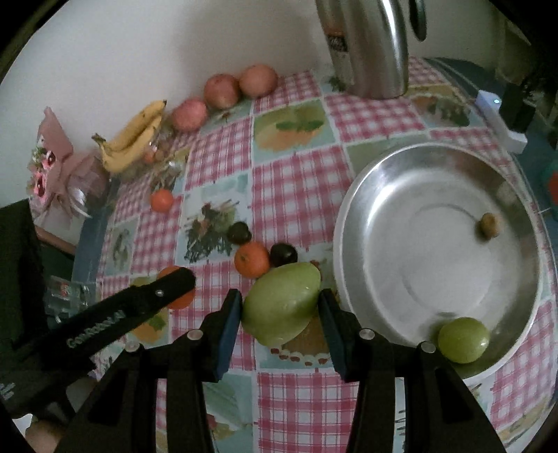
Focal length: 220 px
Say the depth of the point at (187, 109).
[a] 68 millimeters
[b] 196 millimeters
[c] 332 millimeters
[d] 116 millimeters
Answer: [c]
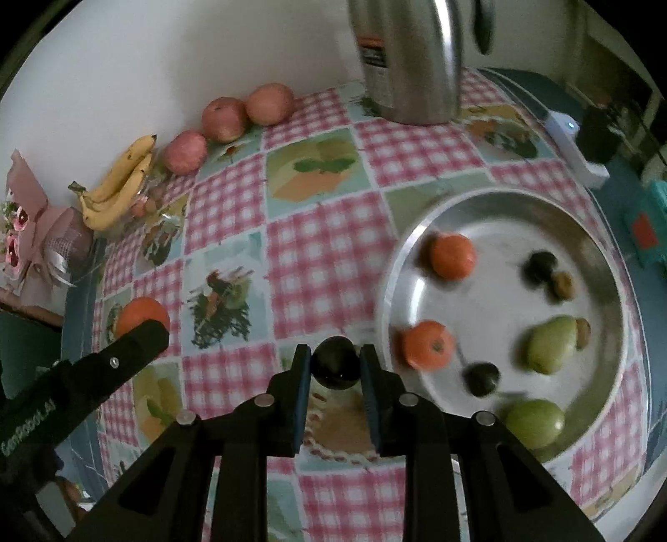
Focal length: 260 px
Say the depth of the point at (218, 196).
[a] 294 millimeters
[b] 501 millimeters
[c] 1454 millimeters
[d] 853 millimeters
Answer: [a]
